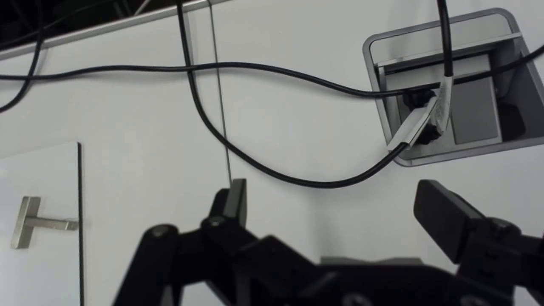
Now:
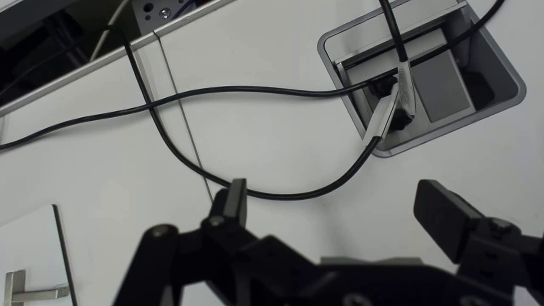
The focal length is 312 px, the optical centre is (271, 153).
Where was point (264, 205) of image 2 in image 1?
[278, 187]
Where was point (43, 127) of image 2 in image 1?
[82, 67]
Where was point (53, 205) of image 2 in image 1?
[78, 143]
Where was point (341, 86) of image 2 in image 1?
[377, 89]
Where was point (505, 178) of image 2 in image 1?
[517, 211]
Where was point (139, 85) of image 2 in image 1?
[183, 46]
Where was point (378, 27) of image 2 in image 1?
[427, 40]
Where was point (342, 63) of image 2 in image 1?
[384, 67]
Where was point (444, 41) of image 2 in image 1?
[488, 68]
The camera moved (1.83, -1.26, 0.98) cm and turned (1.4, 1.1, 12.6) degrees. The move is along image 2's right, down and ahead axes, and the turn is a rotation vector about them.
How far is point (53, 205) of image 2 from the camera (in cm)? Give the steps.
In image 1: (78, 143)
Lens distortion: small
Corrected for the turn = (78, 143) rotated by (-1.4, -1.1, -12.6) degrees = (73, 194)
Shift in x = 73 - 53 = 20 px
Pixels from centre = 73 - 271 = -198 px
Depth = (focal length · move right - pixels from centre · move ahead) / shift = (312 · 1.83 - (-198) · 0.98) / 20 = (570.96 - (-194.04)) / 20 = 765 / 20 = 38.2 cm
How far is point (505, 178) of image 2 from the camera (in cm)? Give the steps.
In image 1: (517, 211)
Lens distortion: small
Corrected for the turn = (517, 211) rotated by (-1.4, -1.1, -12.6) degrees = (516, 164)
Shift in y = 164 - 178 = -14 px
Pixels from centre = 164 - 153 = 11 px
Depth = (focal length · move down - pixels from centre · move ahead) / shift = (312 · (-1.26) - 11 · 0.98) / (-14) = (-393.12 - 10.78) / (-14) = -403.9 / (-14) = 28.8 cm
